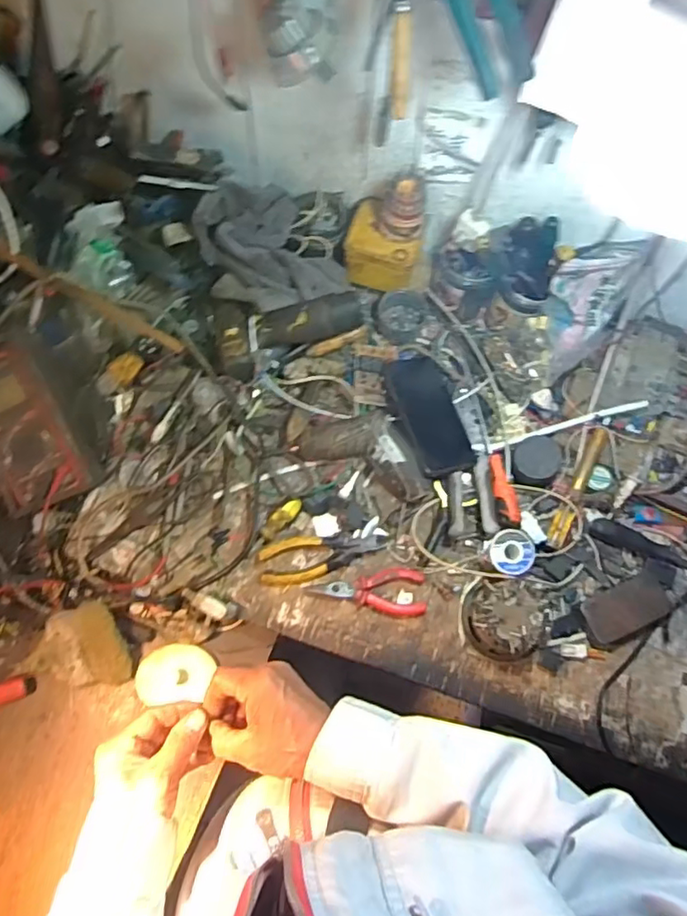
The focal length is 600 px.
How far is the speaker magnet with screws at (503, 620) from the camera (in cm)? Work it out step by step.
Edges: (460, 620), (546, 620)
Physical size across the line of sight ≈ 10.2 cm
Size in pixels = 546 - 460 = 86 px
Distance from the camera = focal length * physical size / size in pixels = 600 * 10.2 / 86 = 71.2 cm
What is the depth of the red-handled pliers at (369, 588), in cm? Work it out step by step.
Edges: (308, 589), (424, 582)
Physical size across the line of sight ≈ 14.3 cm
Size in pixels = sqrt((424 - 308)^2 + (589 - 582)^2) = 116 px
Distance from the camera = focal length * physical size / size in pixels = 600 * 14.3 / 116 = 74.0 cm
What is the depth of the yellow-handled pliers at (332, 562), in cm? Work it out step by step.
Edges: (257, 556), (382, 547)
Physical size across the line of sight ≈ 15.5 cm
Size in pixels = sqrt((382 - 257)^2 + (556 - 547)^2) = 125 px
Distance from the camera = focal length * physical size / size in pixels = 600 * 15.5 / 125 = 74.4 cm
